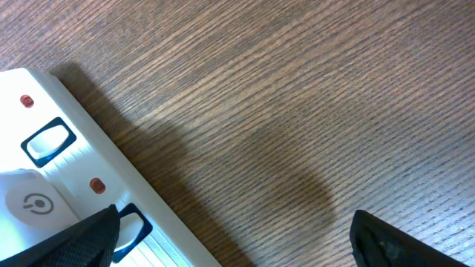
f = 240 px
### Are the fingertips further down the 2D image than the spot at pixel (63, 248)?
No.

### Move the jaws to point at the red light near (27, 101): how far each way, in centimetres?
It needs 9.6cm left and 3.9cm up.

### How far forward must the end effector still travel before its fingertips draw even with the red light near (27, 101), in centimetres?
3.3cm along the approach axis.

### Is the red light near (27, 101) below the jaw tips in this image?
No.

